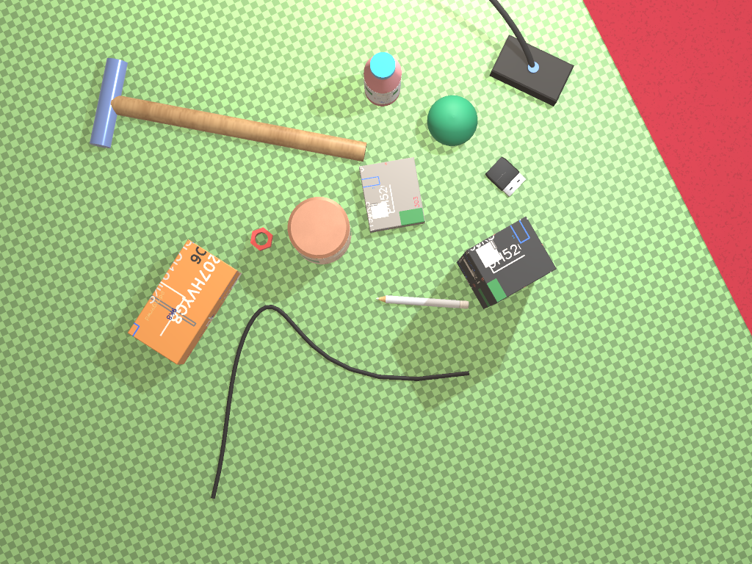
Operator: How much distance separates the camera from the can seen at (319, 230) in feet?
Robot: 5.5
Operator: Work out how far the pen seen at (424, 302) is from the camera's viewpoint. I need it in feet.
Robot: 5.8
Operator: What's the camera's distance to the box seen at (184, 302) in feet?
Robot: 5.6
